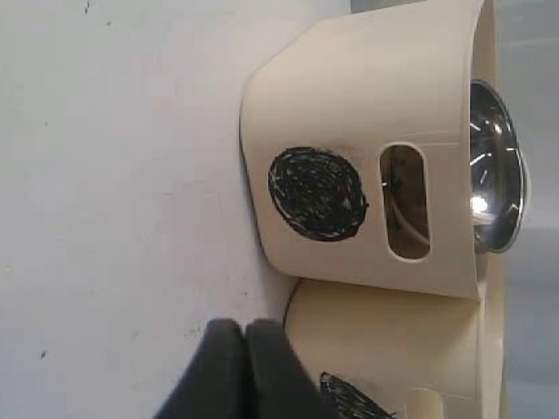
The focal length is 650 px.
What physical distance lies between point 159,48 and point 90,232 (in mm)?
109

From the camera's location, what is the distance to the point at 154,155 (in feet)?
1.069

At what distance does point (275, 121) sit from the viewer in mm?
405

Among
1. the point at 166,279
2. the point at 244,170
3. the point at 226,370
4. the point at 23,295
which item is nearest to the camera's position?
the point at 226,370

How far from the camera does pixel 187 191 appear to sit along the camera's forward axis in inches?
14.09

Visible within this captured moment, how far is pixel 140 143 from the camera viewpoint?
313mm

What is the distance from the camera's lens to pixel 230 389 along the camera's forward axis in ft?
0.297

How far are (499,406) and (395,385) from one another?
172 mm

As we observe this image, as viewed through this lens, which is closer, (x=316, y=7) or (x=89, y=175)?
(x=89, y=175)

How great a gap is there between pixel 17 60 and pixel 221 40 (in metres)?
0.178

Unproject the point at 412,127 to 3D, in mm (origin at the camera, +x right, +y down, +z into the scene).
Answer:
(73, -45, 366)

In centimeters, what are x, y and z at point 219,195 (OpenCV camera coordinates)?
(-3.6, -0.8, 39.5)

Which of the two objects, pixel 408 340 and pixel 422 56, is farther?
pixel 408 340

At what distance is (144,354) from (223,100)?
164 millimetres

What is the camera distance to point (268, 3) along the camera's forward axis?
18.60 inches

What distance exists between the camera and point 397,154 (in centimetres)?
38.1

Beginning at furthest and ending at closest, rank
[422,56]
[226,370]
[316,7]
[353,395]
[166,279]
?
[316,7] > [353,395] > [422,56] > [166,279] > [226,370]

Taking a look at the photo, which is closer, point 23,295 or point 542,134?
point 23,295

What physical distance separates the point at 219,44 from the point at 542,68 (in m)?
0.453

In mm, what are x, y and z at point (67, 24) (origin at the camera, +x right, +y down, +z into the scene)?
(-88, -76, 264)

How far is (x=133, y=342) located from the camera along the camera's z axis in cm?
31.0

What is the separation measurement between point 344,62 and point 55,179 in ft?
0.691

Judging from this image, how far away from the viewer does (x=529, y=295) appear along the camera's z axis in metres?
0.832
